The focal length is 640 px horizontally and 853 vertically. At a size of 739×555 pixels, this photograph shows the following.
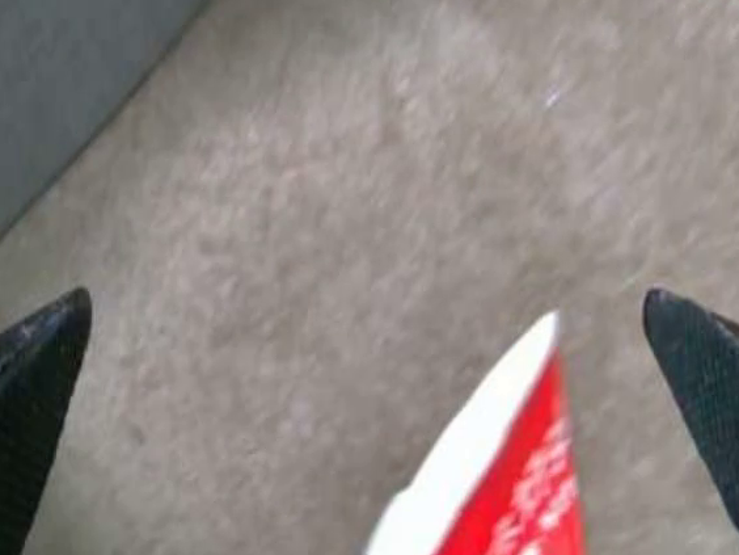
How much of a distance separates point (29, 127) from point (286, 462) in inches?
8.87

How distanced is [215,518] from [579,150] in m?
0.253

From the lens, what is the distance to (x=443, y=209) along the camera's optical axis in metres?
0.369

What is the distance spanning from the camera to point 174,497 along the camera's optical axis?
0.312m

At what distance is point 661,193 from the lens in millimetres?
364

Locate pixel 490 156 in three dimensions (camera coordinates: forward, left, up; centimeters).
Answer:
(38.2, -6.9, 5.3)

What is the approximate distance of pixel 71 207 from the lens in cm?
39.3

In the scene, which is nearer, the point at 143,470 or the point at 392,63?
the point at 143,470

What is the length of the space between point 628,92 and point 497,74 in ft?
0.250

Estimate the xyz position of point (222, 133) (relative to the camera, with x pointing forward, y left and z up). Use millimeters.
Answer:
(407, 97, 70)

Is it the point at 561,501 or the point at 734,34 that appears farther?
the point at 734,34

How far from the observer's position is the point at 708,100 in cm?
38.7

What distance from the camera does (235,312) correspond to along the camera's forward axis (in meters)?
0.352

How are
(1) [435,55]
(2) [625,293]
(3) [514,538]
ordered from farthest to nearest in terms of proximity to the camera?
(1) [435,55] > (2) [625,293] > (3) [514,538]

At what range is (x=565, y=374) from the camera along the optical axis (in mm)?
324

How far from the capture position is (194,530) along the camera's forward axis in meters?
0.305

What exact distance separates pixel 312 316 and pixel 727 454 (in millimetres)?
259

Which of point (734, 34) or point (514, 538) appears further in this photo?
point (734, 34)

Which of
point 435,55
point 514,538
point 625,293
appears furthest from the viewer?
point 435,55

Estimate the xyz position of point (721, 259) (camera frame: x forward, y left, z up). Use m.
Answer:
(0.344, -0.179, 0.007)

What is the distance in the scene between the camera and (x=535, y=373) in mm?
261

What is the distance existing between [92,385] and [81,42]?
0.162 metres
